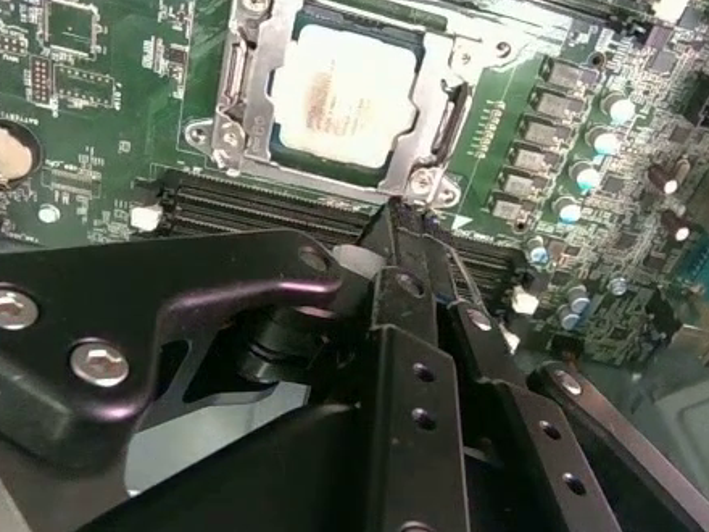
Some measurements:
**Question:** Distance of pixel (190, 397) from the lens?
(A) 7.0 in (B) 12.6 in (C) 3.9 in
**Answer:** (C)

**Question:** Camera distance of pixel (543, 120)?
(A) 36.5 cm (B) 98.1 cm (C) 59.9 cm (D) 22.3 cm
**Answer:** (D)

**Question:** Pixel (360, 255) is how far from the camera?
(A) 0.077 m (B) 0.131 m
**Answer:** (B)

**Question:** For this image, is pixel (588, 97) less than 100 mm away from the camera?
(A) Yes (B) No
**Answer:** (B)

